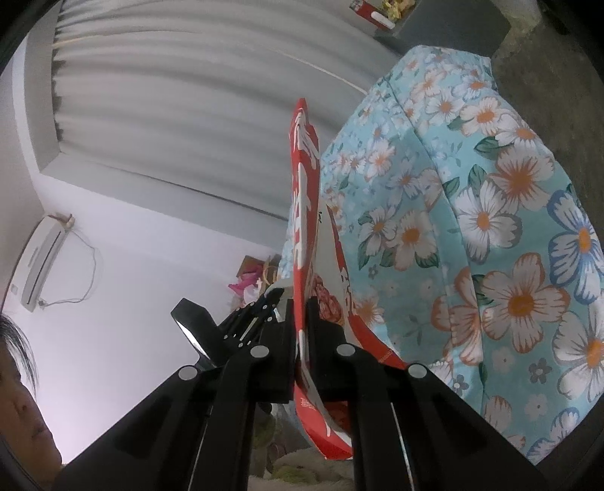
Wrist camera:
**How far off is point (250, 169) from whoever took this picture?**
55.2 inches

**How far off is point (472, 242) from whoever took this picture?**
6.2 inches

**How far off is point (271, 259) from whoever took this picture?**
64.1 inches

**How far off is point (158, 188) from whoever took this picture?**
53.8 inches

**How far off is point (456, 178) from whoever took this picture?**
7.4 inches

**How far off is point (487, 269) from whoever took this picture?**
5.4 inches

